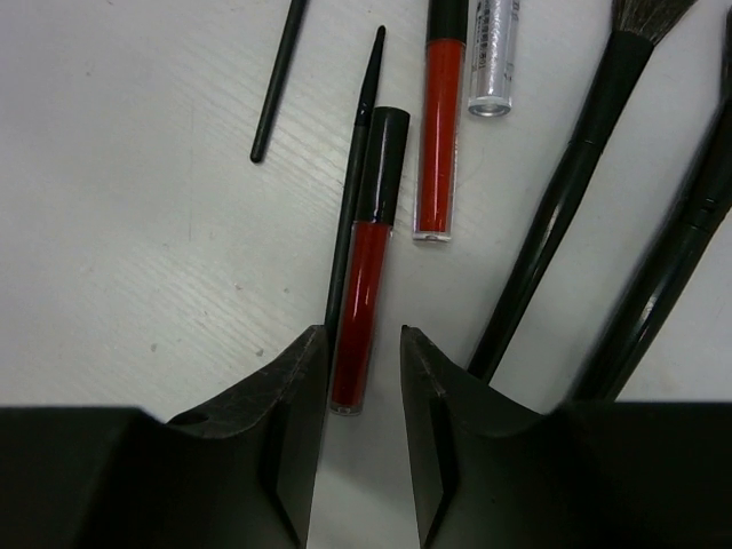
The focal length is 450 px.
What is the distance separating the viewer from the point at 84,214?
16.2 centimetres

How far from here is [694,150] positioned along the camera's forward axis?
15.3 cm

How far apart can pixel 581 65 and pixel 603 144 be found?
0.030 meters

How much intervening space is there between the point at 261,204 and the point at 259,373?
77 mm

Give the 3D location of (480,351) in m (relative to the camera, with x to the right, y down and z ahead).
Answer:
(0.041, 0.027, 0.154)

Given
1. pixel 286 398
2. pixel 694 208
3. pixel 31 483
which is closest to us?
pixel 31 483

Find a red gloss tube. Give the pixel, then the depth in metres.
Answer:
(364, 286), 0.150 metres

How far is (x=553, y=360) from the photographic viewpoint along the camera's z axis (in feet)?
0.518

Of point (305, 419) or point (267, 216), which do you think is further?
point (267, 216)

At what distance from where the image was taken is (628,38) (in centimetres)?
14.6

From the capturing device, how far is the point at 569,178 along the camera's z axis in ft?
0.486

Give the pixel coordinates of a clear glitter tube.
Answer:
(492, 58)

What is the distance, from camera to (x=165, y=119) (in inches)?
6.28

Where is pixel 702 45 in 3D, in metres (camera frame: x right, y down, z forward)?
(0.116, -0.077, 0.152)

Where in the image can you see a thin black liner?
(355, 172)

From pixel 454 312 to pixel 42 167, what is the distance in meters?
0.158

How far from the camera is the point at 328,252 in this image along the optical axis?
0.159 m

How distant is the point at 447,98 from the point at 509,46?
2.7 centimetres

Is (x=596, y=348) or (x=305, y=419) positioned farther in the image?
(x=596, y=348)

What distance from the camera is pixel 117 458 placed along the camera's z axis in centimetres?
3.2
